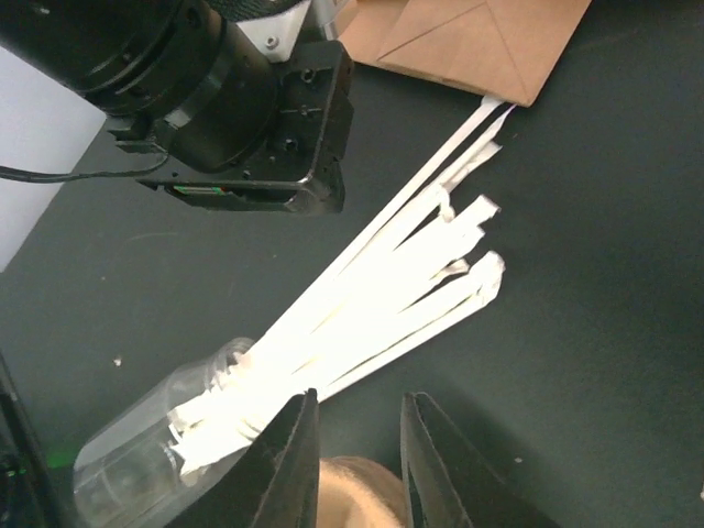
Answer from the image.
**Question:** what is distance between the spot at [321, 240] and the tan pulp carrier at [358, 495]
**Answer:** roughly 6.8 inches

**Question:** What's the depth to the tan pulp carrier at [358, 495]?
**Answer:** Around 6.8 inches.

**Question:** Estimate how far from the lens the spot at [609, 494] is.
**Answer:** Somewhere near 7.6 inches.

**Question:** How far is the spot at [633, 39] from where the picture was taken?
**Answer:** That's 9.7 inches.

